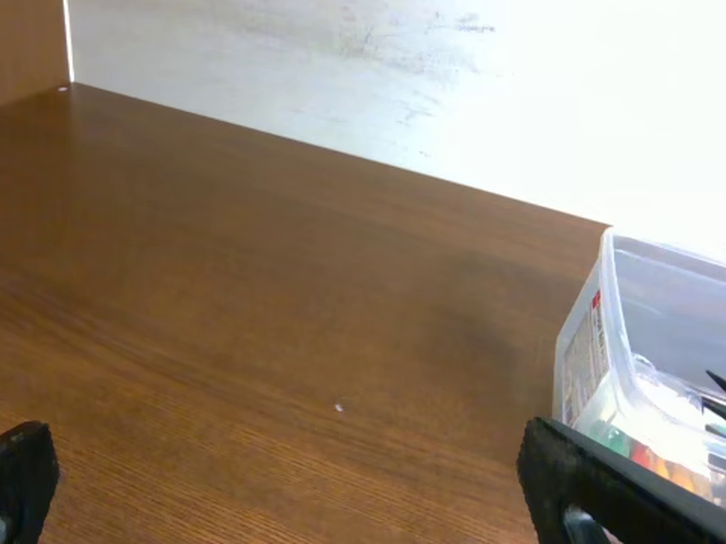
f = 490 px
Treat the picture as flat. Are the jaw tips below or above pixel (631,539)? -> above
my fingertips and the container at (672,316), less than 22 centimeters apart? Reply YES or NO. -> NO
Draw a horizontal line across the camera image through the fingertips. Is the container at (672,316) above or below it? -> above
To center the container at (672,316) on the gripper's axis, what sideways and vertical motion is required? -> right: 26.3 centimeters; down: 10.3 centimeters
